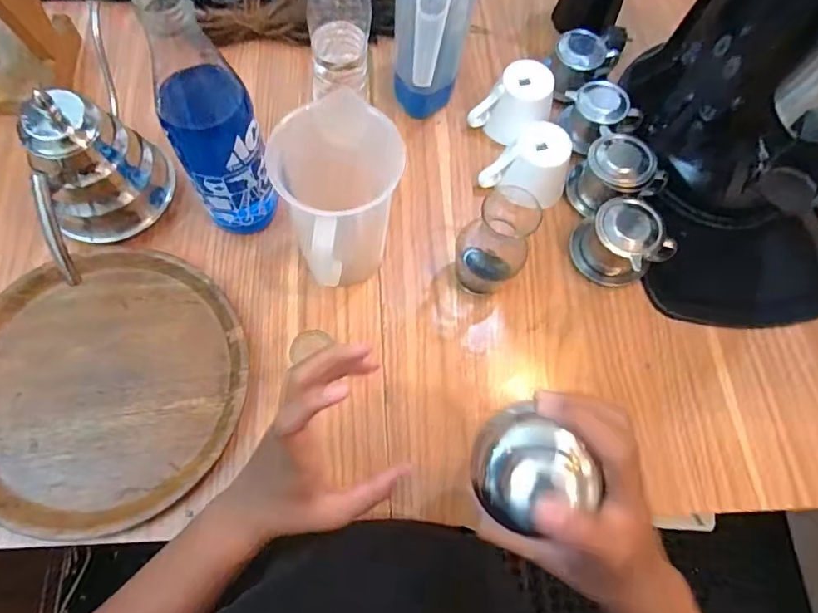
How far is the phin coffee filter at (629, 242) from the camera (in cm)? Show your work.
Edge pixels: (578, 272), (659, 214)
Real span ≈ 11.2 cm
Span in pixels = √((659 − 578)² + (272 − 214)²) = 100 px
Focal length ≈ 500 px
Distance from the camera = focal length × real span / span in pixels = 500 × 11.2 / 100 = 56.0 cm
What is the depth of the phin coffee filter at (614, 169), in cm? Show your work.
Edge pixels: (564, 194), (655, 155)
Real span ≈ 11.7 cm
Span in pixels = √((655 − 564)² + (194 − 155)²) = 99 px
Distance from the camera = focal length × real span / span in pixels = 500 × 11.7 / 99 = 59.1 cm
